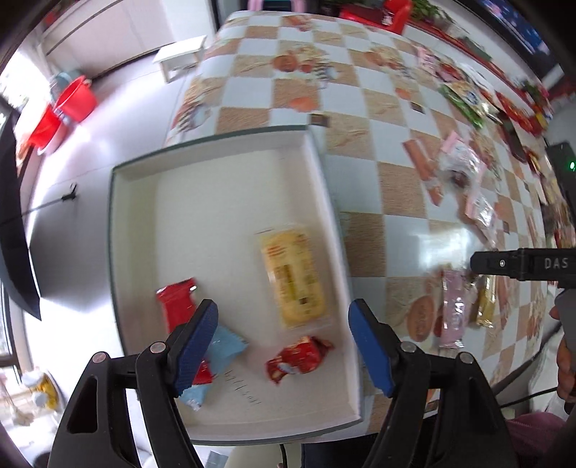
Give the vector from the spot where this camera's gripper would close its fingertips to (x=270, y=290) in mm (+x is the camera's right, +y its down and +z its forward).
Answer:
(-12, 7, 69)

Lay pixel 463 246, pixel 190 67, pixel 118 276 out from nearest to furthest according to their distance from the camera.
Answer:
pixel 118 276, pixel 463 246, pixel 190 67

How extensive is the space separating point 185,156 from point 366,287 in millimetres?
231

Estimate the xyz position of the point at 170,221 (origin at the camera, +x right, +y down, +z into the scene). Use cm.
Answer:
(-11.5, -2.4, 20.5)

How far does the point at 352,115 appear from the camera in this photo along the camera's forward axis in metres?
0.245

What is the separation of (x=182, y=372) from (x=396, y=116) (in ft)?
1.172

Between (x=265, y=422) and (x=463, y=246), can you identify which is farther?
(x=463, y=246)

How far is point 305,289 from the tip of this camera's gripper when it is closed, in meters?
0.060

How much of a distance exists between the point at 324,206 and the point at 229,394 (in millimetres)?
207

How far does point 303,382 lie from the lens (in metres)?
0.189

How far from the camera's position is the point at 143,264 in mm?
195

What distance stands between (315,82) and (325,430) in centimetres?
42.2

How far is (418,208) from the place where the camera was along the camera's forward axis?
0.229 meters

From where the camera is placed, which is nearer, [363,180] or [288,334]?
[288,334]

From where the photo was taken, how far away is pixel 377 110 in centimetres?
24.9

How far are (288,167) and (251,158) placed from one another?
0.041 metres

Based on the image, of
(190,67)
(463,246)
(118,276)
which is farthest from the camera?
(190,67)

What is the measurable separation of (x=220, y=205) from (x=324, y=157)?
0.413 ft

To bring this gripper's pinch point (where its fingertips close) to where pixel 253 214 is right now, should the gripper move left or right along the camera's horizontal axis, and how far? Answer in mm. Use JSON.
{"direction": "left", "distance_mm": 29}

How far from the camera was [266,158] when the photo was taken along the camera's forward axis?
0.222 meters

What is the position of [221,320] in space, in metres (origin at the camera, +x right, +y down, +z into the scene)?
(-0.058, 0.070, 0.193)

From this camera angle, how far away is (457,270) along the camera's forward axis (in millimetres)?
219

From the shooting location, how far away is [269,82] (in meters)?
0.249

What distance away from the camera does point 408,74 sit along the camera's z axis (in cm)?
27.5

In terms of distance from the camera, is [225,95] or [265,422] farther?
[225,95]

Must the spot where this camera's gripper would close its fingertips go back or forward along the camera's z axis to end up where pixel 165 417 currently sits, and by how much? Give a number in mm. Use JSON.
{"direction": "back", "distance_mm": 90}

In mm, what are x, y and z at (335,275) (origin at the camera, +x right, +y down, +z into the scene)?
(47, 28, 196)
